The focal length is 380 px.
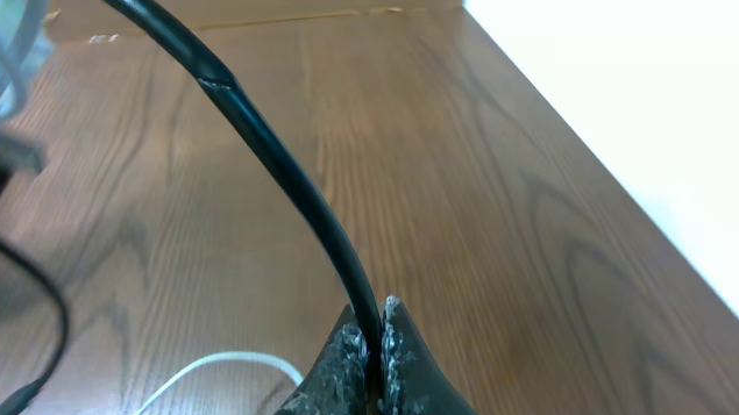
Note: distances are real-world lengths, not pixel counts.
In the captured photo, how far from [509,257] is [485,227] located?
0.04m

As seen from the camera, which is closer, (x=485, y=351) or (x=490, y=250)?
(x=485, y=351)

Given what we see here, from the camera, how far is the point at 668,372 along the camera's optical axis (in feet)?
1.02

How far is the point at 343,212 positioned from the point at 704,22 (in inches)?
14.86

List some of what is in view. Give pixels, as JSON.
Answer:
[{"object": "black cable", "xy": [260, 133]}]

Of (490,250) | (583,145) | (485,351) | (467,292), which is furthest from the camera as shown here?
(583,145)

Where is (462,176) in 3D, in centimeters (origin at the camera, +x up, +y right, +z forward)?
(3.8, 11.3, 46.0)

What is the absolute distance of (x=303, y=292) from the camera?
14.25 inches

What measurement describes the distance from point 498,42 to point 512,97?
166mm

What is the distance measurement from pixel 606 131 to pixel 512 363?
31.5cm

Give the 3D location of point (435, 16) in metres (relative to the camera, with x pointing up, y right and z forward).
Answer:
(0.381, 0.133, 0.751)

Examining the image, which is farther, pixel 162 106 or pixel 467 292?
pixel 162 106

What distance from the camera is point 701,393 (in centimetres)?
30.0

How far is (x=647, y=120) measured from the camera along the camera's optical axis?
0.40 meters

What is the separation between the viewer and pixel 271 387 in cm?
30.6

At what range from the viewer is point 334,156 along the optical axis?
0.49 meters

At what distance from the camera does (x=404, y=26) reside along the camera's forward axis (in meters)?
0.73

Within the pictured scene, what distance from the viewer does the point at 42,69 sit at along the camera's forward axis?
2.118 feet
